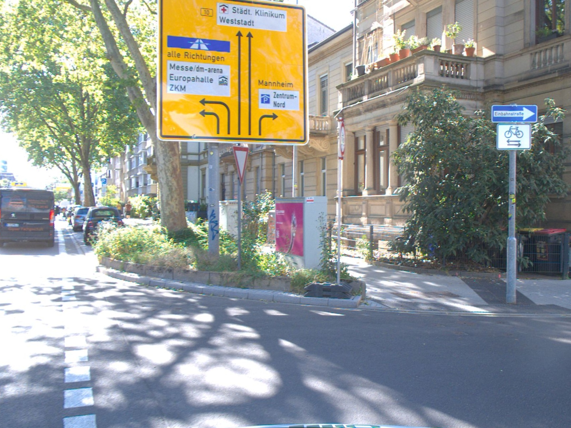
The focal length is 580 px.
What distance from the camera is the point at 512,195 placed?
1246cm

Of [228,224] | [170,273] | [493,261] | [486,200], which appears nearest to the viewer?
[170,273]

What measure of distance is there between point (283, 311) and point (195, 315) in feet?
4.69

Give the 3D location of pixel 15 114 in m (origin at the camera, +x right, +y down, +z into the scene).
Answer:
(-19.71, -6.95, 42.70)

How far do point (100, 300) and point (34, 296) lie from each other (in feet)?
4.27

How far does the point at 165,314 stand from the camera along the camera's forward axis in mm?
8383

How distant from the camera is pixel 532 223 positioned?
500 inches

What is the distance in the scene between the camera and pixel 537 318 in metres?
9.03

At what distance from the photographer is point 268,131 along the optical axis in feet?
42.5

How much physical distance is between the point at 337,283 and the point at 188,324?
3352 millimetres

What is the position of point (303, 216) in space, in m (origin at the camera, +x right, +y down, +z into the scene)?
(0.35, 0.04, 11.52)

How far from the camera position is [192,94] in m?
12.6

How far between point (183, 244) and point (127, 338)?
251 inches

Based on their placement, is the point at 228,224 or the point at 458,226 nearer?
the point at 458,226

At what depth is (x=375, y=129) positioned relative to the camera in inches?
737

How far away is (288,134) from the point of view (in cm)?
1305

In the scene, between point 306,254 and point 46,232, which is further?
point 46,232

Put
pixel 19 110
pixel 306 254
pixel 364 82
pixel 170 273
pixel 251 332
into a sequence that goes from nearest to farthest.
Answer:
pixel 251 332
pixel 306 254
pixel 170 273
pixel 364 82
pixel 19 110

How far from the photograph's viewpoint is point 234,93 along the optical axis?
42.1ft

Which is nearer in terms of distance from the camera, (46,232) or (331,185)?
(46,232)

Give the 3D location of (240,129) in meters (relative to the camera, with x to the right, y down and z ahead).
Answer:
(-1.00, -1.80, 12.89)

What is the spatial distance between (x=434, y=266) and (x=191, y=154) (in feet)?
124

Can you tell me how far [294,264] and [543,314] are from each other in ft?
15.5
